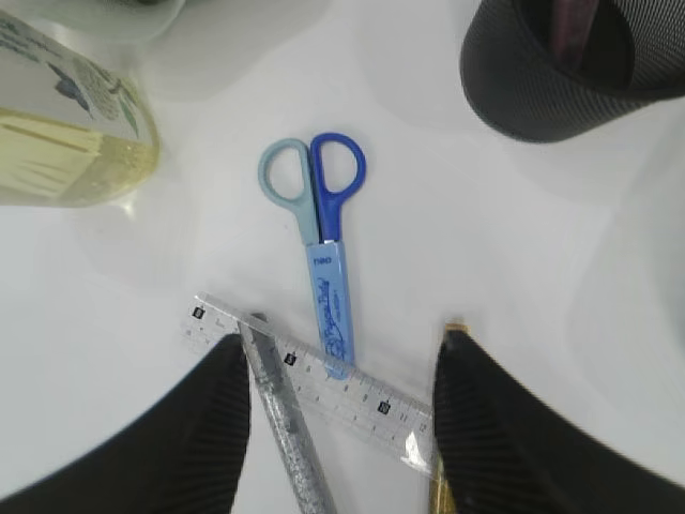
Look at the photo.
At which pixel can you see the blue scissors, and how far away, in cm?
column 322, row 237, 26 centimeters
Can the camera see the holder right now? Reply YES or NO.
YES
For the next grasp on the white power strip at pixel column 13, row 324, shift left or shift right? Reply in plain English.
I'd need a view that shows the white power strip, and this one doesn't.
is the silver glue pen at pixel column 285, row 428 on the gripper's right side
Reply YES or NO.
NO
